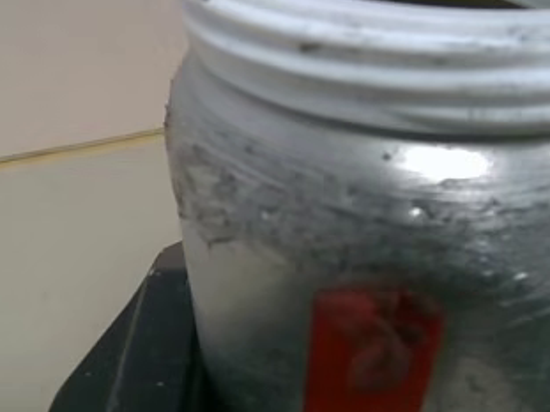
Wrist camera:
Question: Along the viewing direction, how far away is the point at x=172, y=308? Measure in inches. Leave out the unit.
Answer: 2.8

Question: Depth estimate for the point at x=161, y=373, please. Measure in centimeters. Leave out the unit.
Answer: 6.4

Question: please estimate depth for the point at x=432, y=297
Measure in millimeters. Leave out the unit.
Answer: 53

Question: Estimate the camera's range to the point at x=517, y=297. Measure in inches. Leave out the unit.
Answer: 2.1

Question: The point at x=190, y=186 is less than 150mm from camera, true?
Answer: yes

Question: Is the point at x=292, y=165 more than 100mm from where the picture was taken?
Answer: no

